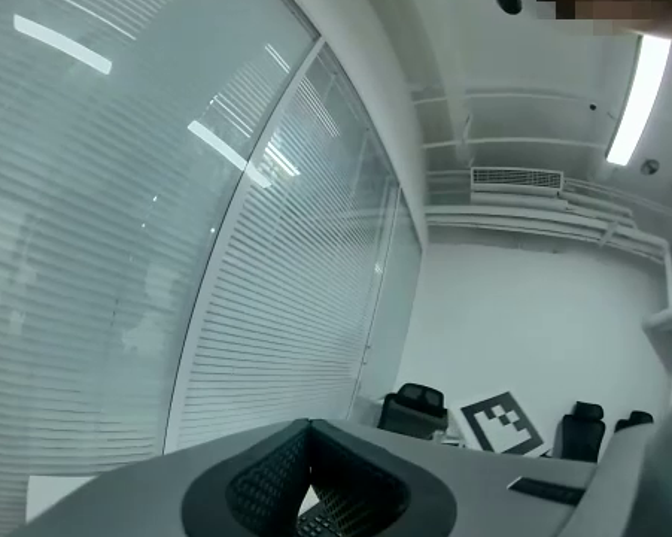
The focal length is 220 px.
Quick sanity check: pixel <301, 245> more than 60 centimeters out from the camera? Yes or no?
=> Yes
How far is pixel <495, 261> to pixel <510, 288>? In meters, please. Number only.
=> 0.329
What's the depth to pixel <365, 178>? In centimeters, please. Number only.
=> 115.6
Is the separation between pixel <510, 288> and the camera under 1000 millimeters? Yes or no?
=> No
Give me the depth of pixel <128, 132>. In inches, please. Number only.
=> 11.8
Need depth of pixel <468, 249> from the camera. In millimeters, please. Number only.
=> 2397
